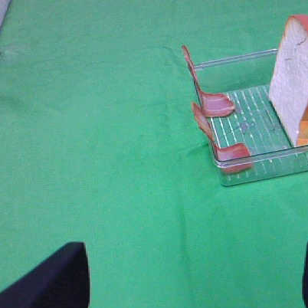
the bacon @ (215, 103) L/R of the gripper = right
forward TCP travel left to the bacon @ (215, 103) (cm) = 43.3
